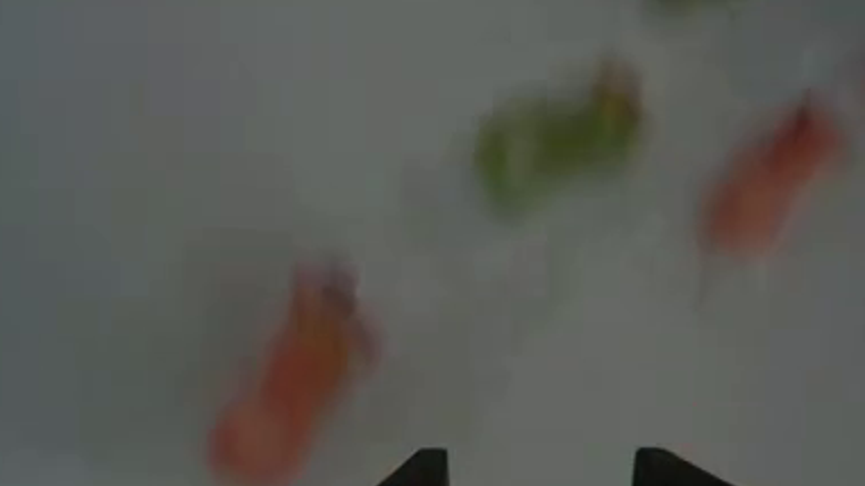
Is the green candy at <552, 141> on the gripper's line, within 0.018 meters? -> no
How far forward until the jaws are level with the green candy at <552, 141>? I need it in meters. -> Estimated 0.106 meters.
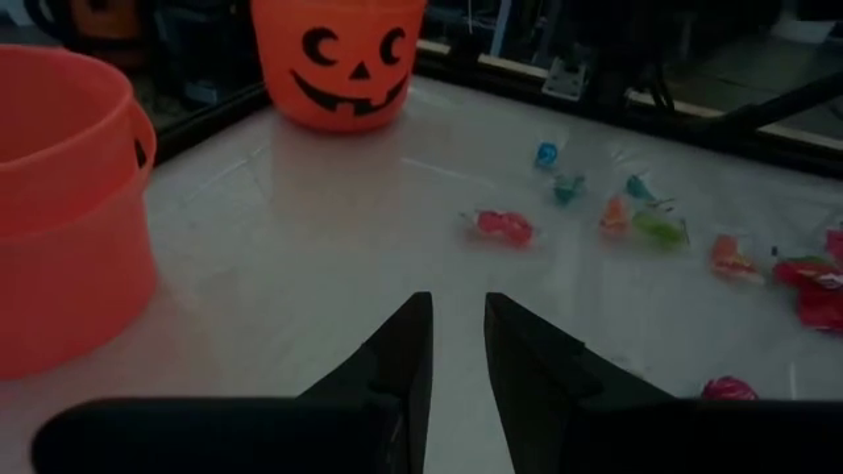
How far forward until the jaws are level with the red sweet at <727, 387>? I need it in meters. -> Estimated 0.098 meters.
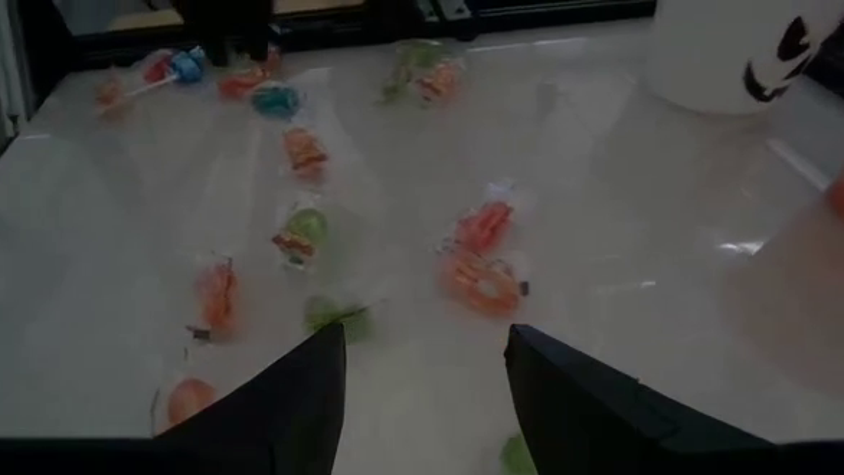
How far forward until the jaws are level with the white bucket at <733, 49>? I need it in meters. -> Estimated 0.284 meters.
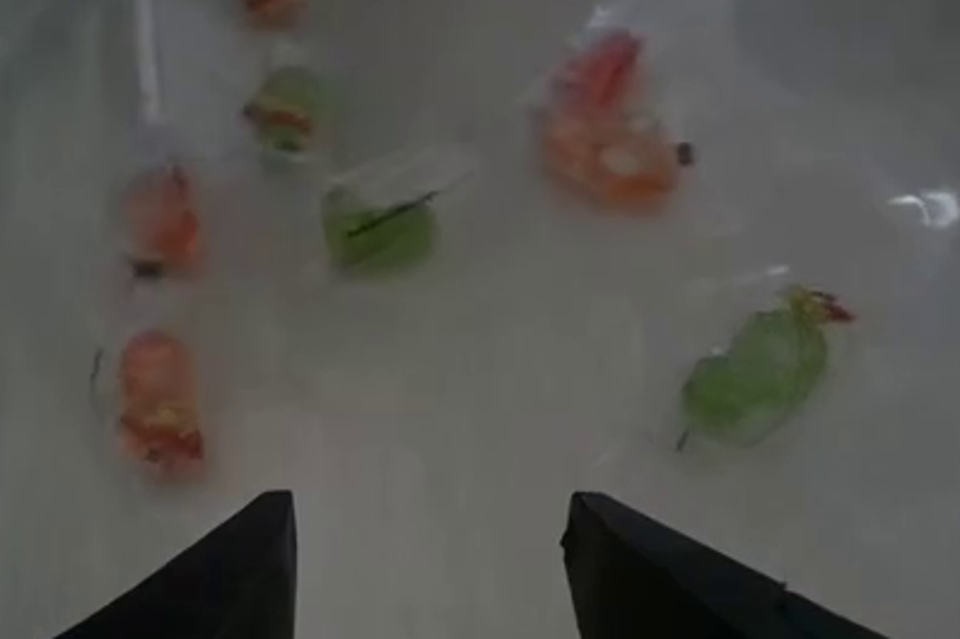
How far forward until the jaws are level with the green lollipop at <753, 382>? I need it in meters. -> Estimated 0.109 meters.
